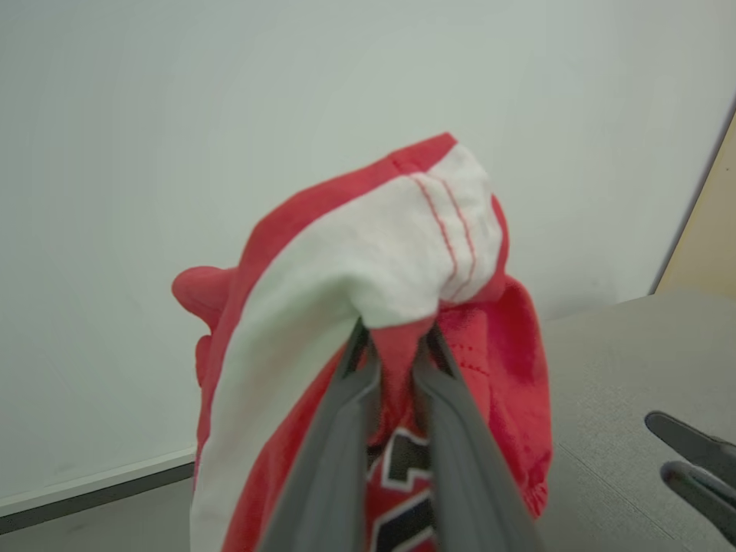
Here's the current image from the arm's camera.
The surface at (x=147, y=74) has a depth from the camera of 18 inches.
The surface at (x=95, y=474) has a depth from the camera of 24 inches.
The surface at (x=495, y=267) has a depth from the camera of 4 inches.
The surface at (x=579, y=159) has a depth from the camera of 37 inches.
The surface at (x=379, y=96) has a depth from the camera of 24 inches.
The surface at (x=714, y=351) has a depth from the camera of 25 inches.
